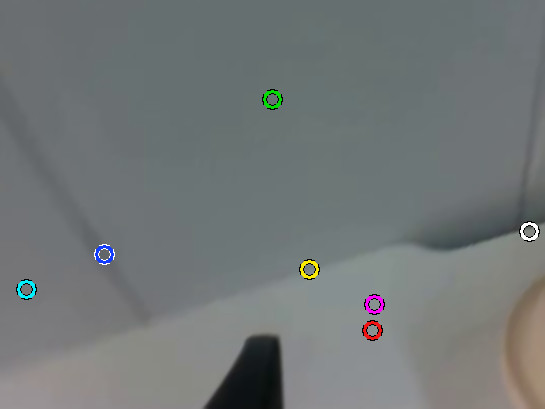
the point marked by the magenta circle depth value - 0.598 metres
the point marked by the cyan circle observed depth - 0.579 metres
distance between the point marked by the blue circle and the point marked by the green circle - 0.214 metres
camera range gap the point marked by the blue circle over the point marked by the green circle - 0.084 metres
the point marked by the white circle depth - 0.617 metres
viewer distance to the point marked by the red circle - 0.581 metres
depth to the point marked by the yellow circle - 0.644 metres
